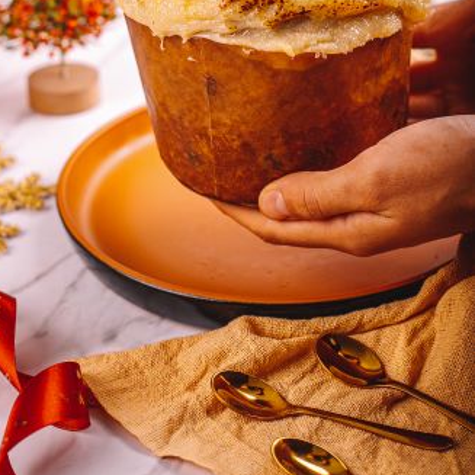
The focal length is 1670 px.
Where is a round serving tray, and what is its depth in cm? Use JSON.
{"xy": [208, 243], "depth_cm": 96.1}
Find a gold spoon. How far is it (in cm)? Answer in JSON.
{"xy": [279, 408], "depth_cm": 81.5}
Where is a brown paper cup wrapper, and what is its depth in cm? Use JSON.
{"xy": [266, 109], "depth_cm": 88.0}
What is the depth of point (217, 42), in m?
0.865
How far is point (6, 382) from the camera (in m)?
0.873
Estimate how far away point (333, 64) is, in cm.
86.6
